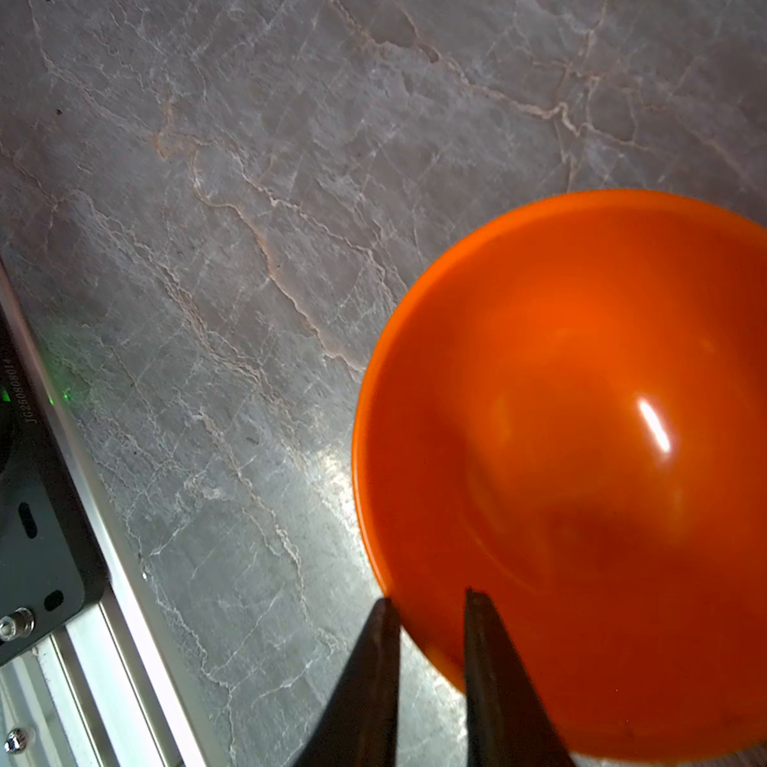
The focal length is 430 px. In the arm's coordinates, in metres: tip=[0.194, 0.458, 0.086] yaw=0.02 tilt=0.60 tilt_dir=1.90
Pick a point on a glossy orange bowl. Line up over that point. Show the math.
Glossy orange bowl: at (637, 478)
Spot straight below the gripper: (429, 621)
Gap right in the picture ≈ 0.055 m
Gap up in the picture ≈ 0.027 m
Picture right, in the arm's axes = (cos(yaw), sin(yaw)) = (cos(0.02), sin(0.02)) = (1.000, 0.020)
Picture up, in the arm's axes = (-sin(yaw), cos(yaw)) = (-0.020, 1.000)
Move = gap right × picture right + gap up × picture up = 0.055 × (1.000, 0.020) + 0.027 × (-0.020, 1.000) = (0.054, 0.028) m
Goal = tip + move = (0.194, 0.458) + (0.054, 0.028) = (0.248, 0.486) m
Distance to move = √(0.054² + 0.028²) = 0.061 m
Lined up before the move (within 0.02 m)? 0.061 ≥ 0.02, so no
